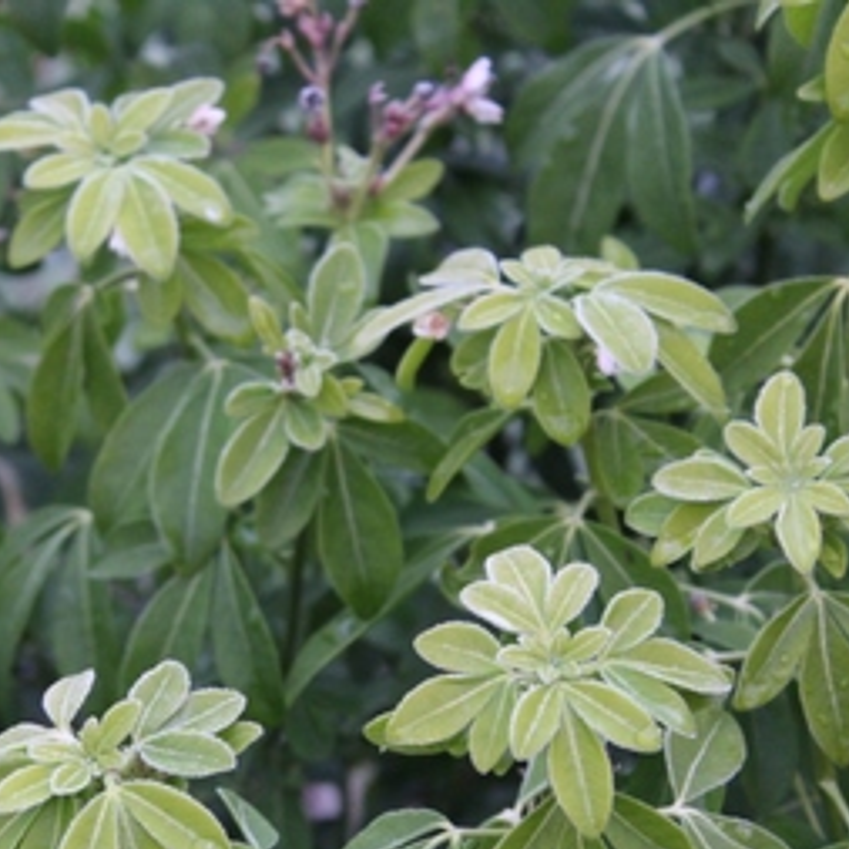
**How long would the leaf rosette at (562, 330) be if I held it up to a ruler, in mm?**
Roughly 89 millimeters at its longest.

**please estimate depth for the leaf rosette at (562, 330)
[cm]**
The depth is 73 centimeters.

